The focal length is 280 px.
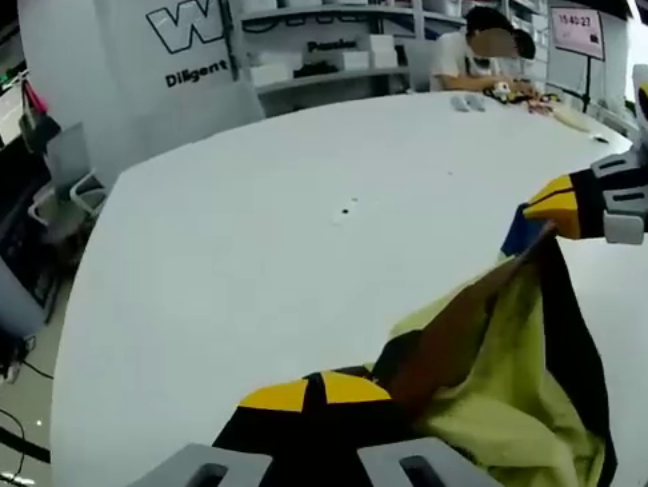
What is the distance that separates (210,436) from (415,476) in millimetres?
215

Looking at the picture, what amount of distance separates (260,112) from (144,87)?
1662mm

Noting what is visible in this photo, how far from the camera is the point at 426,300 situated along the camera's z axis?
11.19 inches

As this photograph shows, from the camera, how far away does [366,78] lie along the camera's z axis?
2.405 m

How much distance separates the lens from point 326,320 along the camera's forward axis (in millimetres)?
279

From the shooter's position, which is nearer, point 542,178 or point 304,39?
point 542,178

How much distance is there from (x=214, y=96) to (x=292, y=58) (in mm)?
1437

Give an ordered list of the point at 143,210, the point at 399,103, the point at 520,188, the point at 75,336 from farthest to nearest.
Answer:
the point at 399,103 > the point at 143,210 > the point at 520,188 > the point at 75,336

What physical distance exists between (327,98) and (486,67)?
159.5 cm

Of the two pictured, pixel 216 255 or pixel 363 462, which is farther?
pixel 216 255

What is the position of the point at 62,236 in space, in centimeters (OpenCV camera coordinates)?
(-153.3, -5.0, 112.6)

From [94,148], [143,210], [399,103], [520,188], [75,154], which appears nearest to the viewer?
[520,188]

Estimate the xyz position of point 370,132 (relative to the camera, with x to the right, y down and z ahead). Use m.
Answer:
(0.117, -0.274, 0.659)

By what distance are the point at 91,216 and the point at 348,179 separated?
163.0cm

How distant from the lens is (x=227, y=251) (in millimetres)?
375

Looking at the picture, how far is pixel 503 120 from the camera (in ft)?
2.442

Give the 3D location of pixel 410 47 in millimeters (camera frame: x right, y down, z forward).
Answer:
(550, -1203, 1379)

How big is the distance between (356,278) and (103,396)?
330 mm

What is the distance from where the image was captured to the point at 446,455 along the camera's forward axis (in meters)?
0.051

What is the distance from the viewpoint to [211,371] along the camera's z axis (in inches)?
9.49

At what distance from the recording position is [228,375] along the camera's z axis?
0.238m

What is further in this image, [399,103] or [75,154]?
[75,154]

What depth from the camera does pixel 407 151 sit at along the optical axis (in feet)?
1.839
